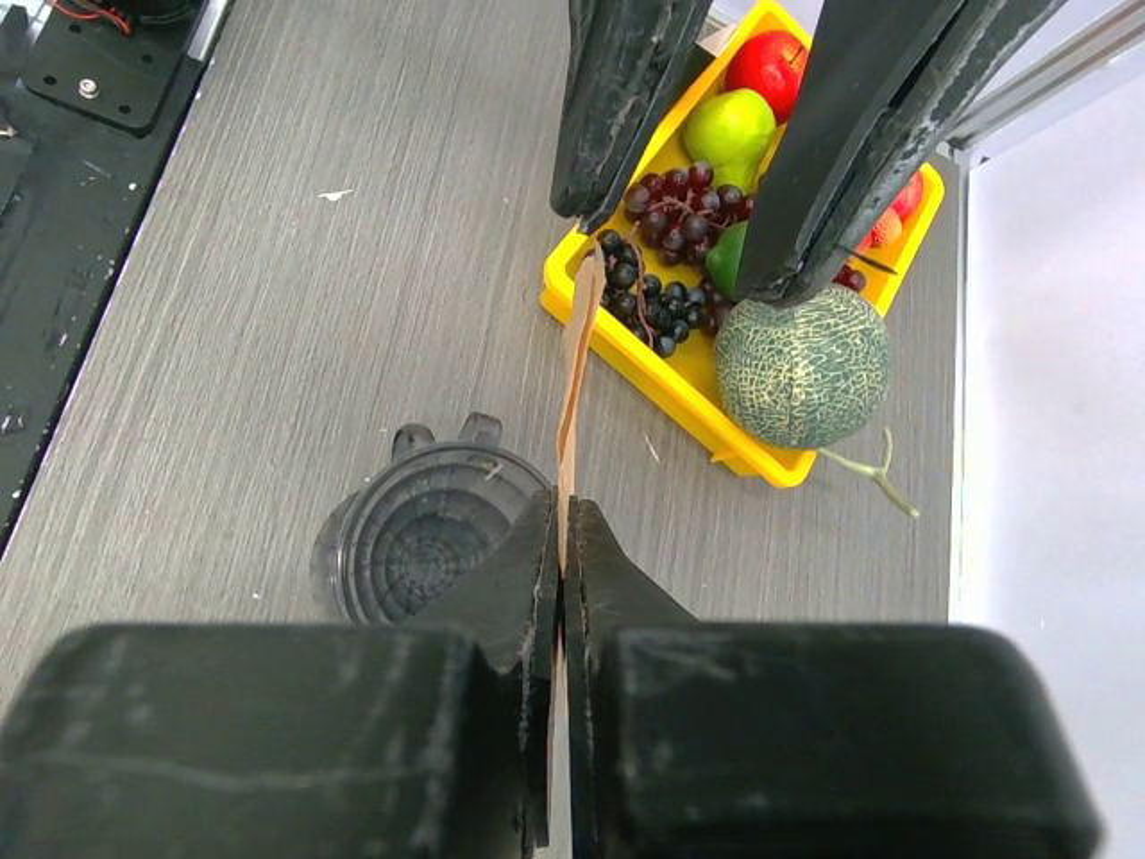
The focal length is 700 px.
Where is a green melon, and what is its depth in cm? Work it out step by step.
Position in the image: (805, 367)
Opposite edges: (719, 385), (890, 356)
Size in the image = √((890 - 719)² + (385 - 356)²) = 173 px
Actual size ≈ 11.1 cm
Distance = focal length × actual size / size in the image = 700 × 11.1 / 173 = 44.9 cm
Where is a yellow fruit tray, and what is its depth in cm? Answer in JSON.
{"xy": [682, 385], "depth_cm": 49.0}
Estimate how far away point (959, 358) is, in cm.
71.4
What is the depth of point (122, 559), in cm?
39.1
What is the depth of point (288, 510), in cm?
43.1
